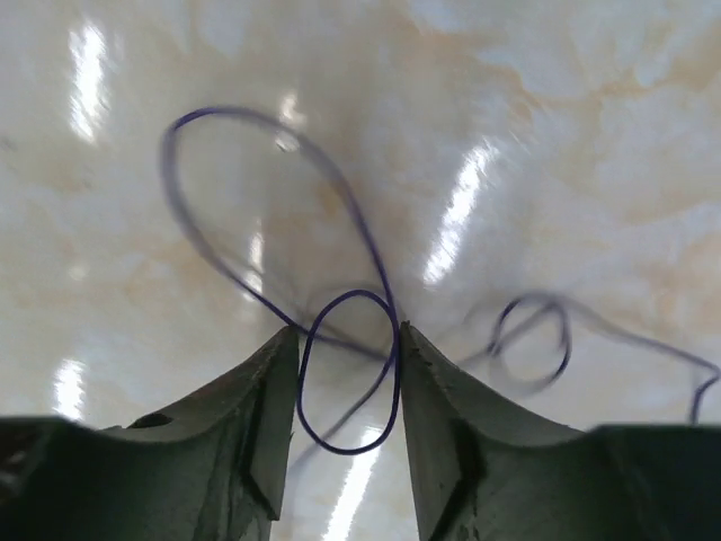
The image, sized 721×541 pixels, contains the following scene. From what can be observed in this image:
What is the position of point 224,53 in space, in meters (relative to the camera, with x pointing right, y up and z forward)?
(-0.037, 0.060, 0.120)

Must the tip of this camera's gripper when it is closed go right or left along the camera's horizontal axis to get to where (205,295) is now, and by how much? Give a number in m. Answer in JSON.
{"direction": "left", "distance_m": 0.047}

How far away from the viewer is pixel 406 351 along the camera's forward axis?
0.142 m

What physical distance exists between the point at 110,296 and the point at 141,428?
0.304ft

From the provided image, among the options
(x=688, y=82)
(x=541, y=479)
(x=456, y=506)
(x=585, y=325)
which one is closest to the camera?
(x=541, y=479)

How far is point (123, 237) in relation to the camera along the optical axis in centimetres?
13.7

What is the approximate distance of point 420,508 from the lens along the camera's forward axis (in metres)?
0.116

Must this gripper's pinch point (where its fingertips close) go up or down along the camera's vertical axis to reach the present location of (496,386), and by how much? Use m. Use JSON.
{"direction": "down", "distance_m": 0.021}

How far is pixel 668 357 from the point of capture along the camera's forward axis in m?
0.161

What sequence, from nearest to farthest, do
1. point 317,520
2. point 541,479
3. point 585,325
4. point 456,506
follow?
point 541,479
point 456,506
point 585,325
point 317,520

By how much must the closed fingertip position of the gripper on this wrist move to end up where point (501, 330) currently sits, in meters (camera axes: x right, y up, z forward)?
(0.053, 0.000, 0.005)

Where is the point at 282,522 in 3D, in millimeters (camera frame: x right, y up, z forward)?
(-33, -104, 183)

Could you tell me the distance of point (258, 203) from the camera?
0.135 metres

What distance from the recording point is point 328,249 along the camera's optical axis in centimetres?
14.1

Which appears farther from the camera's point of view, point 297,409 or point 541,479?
point 297,409

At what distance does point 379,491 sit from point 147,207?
139 mm

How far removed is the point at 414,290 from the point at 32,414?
0.477ft

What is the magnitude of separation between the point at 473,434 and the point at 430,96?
0.314 feet

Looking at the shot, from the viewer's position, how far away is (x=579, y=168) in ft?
0.443

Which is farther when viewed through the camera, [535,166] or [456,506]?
[535,166]

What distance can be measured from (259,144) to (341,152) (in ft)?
0.079

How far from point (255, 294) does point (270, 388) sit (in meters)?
0.047

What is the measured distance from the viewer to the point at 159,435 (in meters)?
0.061

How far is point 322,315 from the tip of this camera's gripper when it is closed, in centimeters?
1.1

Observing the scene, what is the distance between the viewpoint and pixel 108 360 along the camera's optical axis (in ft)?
0.500

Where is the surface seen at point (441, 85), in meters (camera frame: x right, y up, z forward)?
(0.023, 0.054, 0.125)

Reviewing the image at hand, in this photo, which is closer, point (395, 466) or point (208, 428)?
point (208, 428)
